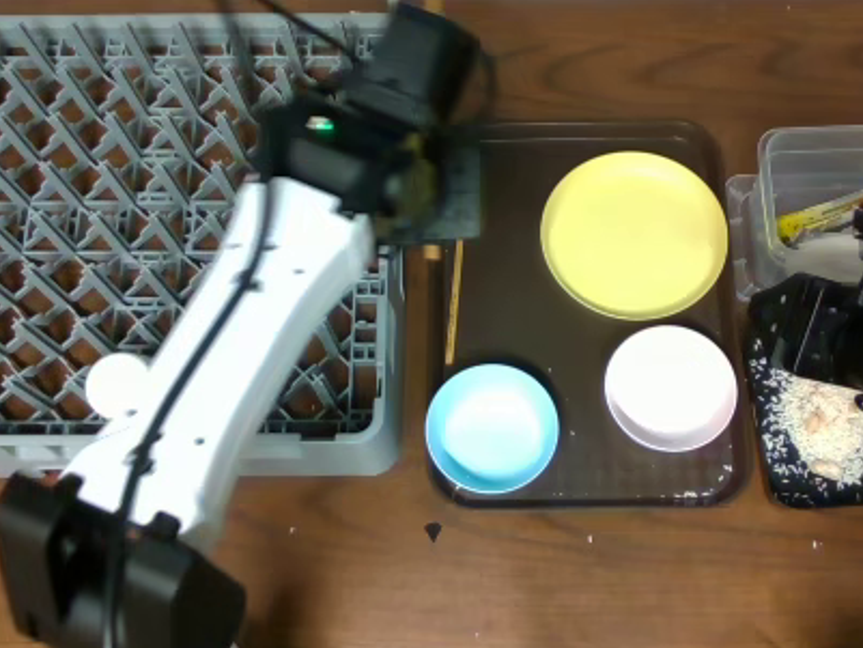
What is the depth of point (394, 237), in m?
0.683
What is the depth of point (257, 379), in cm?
46.1
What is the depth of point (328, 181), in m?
0.490
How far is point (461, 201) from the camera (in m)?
0.676
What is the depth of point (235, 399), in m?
0.450
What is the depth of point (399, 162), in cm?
51.8
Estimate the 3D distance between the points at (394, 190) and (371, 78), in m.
0.088
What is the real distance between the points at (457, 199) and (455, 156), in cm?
2.9
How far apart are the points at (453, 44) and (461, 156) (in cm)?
11.5
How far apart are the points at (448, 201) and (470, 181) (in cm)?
2.0
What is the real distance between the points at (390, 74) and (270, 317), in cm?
17.3
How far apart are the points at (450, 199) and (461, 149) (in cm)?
3.5
